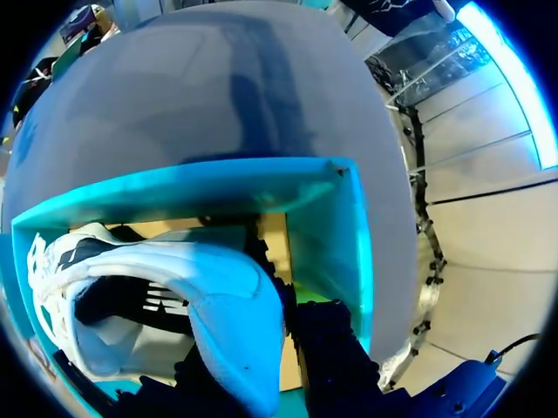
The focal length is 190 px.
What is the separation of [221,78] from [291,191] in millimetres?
243

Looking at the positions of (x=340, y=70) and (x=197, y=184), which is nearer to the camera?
(x=197, y=184)

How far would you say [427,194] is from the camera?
1.112 m

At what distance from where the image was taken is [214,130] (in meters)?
0.214

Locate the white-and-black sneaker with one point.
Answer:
[166,287]

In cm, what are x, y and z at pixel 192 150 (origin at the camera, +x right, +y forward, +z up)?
(-10.8, 20.6, 7.9)

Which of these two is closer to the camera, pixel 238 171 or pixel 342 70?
pixel 238 171

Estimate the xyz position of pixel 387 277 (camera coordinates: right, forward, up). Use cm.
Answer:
(17.2, 24.0, -10.1)

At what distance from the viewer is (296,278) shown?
19.2 centimetres

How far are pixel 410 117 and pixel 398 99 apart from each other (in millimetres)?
260

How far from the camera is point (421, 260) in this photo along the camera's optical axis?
1209 mm

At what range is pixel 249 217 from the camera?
0.678ft

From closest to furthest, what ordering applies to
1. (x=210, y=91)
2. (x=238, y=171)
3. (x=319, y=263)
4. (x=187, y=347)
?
1. (x=238, y=171)
2. (x=319, y=263)
3. (x=187, y=347)
4. (x=210, y=91)

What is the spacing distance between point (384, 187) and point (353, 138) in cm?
9.1

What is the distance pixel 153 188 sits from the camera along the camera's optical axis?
7.1 centimetres

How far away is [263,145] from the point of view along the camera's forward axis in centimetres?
22.3

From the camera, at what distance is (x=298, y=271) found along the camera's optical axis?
7.22 inches

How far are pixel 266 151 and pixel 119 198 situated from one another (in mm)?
180
